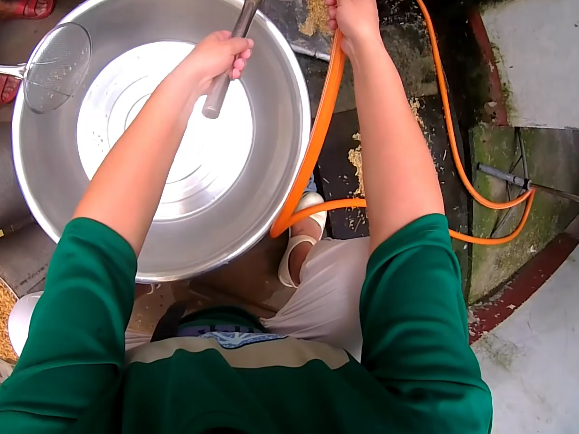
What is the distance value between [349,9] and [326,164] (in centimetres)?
47.5

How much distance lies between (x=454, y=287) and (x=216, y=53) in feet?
1.178

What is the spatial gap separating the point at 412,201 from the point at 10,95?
985 millimetres

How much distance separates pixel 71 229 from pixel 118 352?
120 mm

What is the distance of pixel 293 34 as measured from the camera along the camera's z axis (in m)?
0.668

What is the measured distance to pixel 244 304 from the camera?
804mm

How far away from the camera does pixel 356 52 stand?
0.293m

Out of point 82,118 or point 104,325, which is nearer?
point 104,325

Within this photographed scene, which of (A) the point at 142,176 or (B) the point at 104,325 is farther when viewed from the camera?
(A) the point at 142,176

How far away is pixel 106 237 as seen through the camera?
0.733 feet

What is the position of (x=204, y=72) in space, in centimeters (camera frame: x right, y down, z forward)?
(-9.3, -16.8, 29.4)

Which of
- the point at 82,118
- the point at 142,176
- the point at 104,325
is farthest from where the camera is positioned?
the point at 82,118

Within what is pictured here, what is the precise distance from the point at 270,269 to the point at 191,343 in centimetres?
54.8

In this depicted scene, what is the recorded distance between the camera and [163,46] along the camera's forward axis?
0.596 metres

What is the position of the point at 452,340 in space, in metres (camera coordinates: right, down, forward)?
(0.141, 0.103, 0.198)

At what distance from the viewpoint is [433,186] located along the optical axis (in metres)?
0.277

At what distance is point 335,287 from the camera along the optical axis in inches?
13.41

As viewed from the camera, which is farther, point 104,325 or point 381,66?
point 381,66

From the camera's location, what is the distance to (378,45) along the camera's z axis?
274 mm

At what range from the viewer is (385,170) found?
0.290 meters

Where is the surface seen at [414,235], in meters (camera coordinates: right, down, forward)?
(0.123, 0.019, 0.264)

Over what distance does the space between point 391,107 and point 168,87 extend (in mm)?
242

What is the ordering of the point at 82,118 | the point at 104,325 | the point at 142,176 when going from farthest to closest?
the point at 82,118 → the point at 142,176 → the point at 104,325
